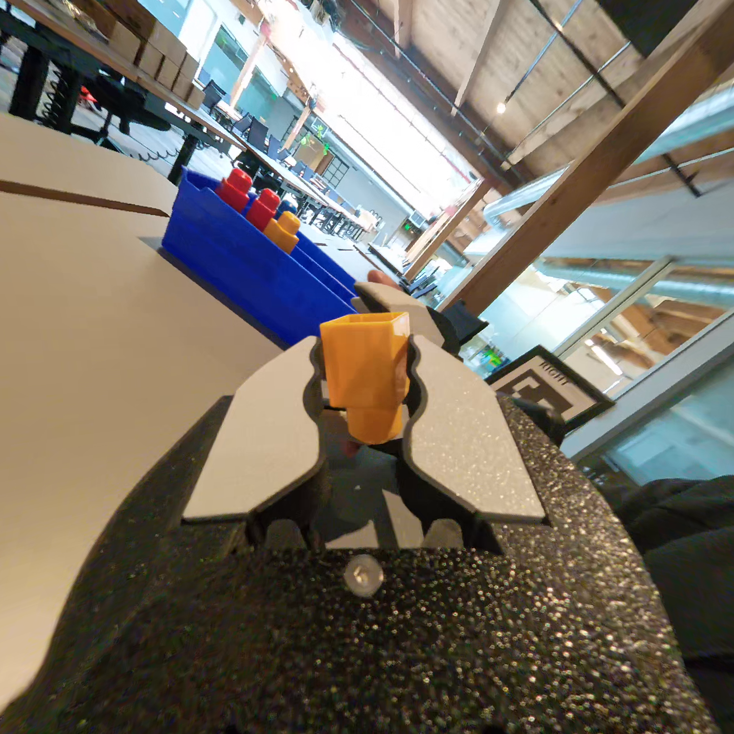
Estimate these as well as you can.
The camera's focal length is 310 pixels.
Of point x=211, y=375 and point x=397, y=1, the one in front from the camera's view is point x=211, y=375.
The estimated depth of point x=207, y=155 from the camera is 4.64 metres.
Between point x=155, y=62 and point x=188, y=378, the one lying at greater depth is point x=155, y=62.
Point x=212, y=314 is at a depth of 0.37 metres.
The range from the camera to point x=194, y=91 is 2.23 metres.
